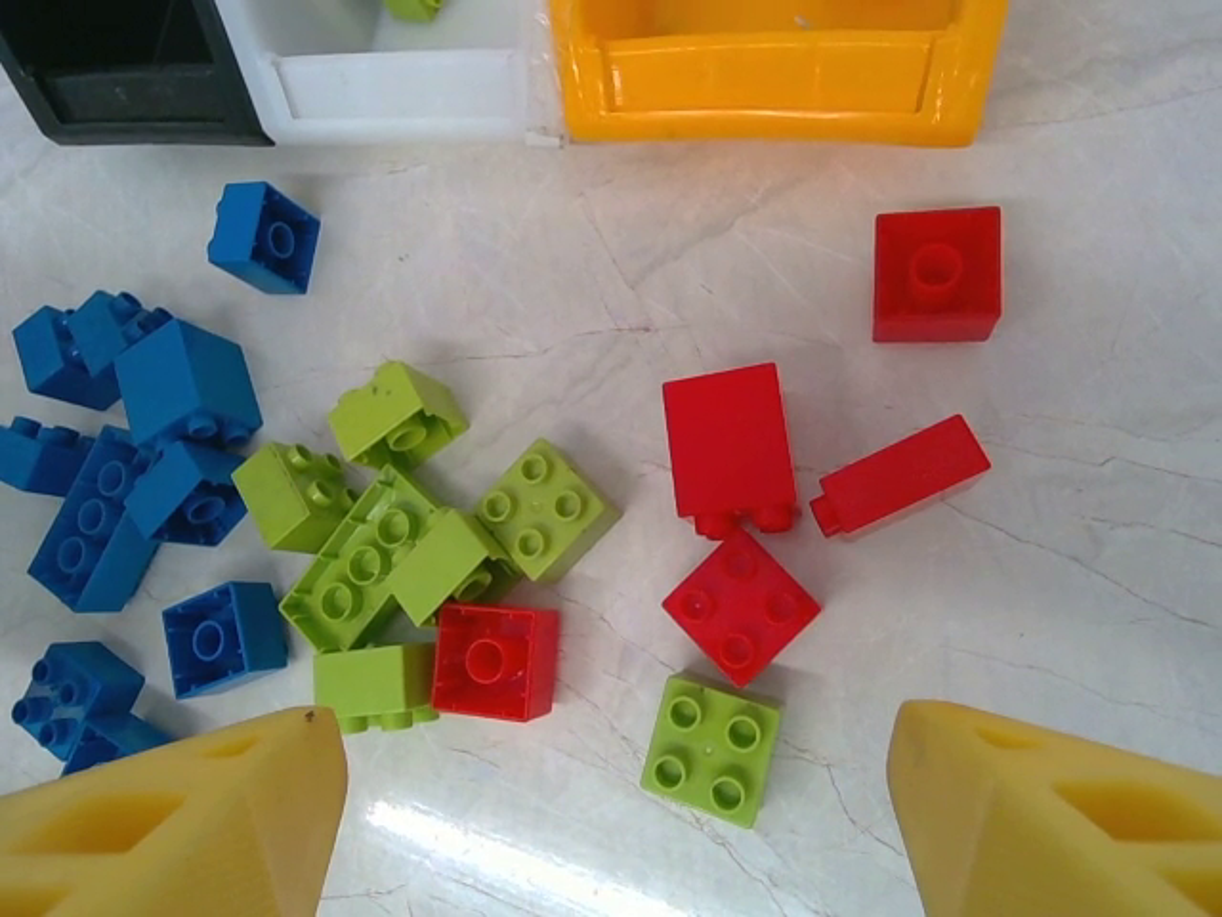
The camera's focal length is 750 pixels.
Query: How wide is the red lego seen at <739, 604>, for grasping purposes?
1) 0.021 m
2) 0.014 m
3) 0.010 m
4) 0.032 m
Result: 4
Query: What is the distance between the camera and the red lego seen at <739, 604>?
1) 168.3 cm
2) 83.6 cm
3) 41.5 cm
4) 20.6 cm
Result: 4
